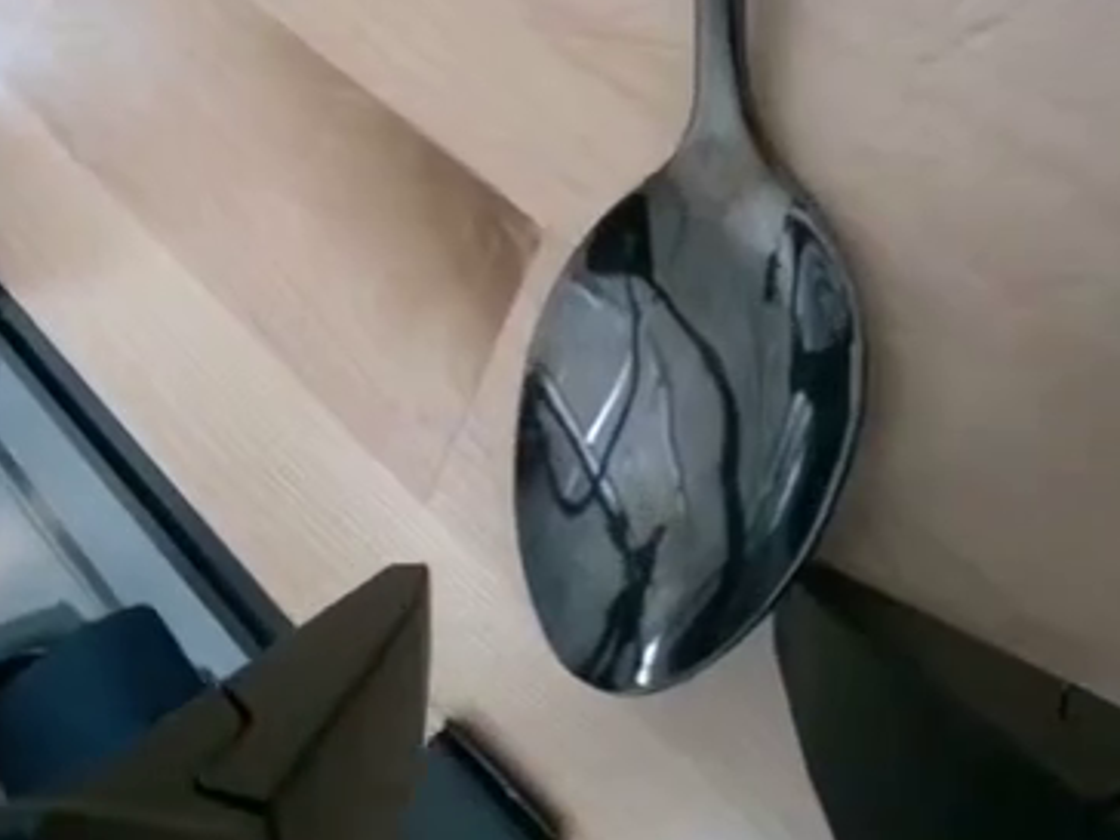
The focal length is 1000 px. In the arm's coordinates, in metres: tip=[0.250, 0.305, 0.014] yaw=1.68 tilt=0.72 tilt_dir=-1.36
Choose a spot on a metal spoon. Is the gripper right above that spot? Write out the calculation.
Metal spoon: at (687, 441)
Spot straight below the gripper: (601, 600)
Error right in the image ≈ 0.007 m
Error up in the image ≈ 0.020 m
Image right, in the arm's axes = (cos(yaw), sin(yaw)) = (cos(1.68), sin(1.68)) = (-0.109, 0.994)
Image up, in the arm's axes = (-sin(yaw), cos(yaw)) = (-0.994, -0.109)
Move = error right × image right + error up × image up = 0.007 × (-0.109, 0.994) + 0.020 × (-0.994, -0.109) = (-0.021, 0.005) m
Target = tip + move = (0.250, 0.305) + (-0.021, 0.005) = (0.229, 0.310) m
Distance to move = √((-0.021)² + 0.005²) = 0.022 m
Lined up (within 0.02 m)? 0.022 ≥ 0.02, so no
